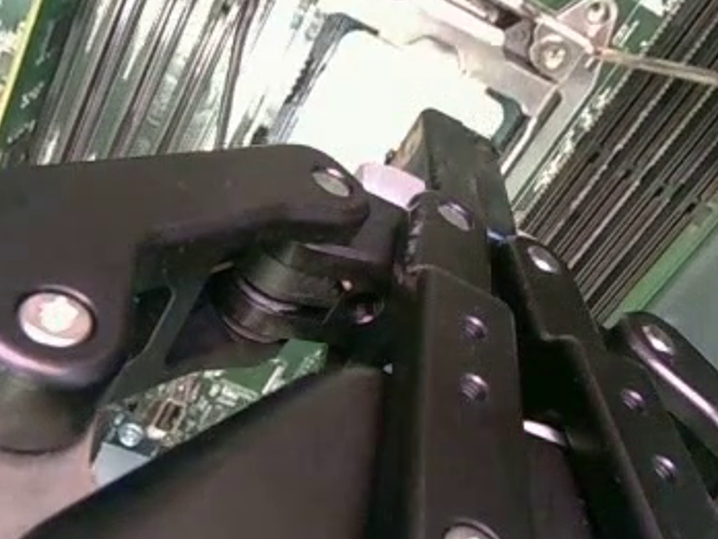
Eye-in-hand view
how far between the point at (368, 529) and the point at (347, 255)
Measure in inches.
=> 1.8 inches
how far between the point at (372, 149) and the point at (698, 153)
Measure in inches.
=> 3.2 inches
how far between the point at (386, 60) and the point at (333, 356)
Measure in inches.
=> 3.7 inches
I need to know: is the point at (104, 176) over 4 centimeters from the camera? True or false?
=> true
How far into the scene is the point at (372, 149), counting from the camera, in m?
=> 0.198 meters
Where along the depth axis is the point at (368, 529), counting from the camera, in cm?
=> 6.9 centimeters
